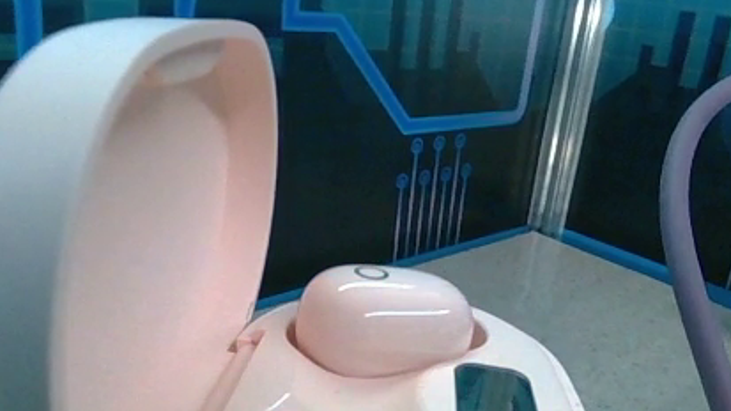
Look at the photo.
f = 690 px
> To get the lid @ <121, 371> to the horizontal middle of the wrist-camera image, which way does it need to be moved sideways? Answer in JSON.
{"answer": "right"}
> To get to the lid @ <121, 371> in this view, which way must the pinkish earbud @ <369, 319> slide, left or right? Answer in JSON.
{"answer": "left"}
